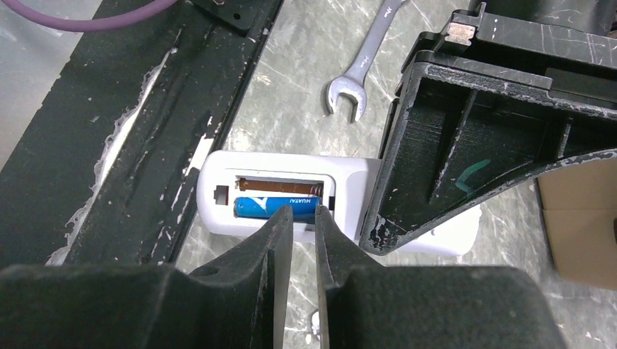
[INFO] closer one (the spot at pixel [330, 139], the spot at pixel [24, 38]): The spot at pixel [24, 38].
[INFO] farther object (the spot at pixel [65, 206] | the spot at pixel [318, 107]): The spot at pixel [318, 107].
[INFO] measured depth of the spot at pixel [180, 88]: 26 cm.
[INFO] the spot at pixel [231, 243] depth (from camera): 27 cm.
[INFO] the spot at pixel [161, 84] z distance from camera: 26 cm.
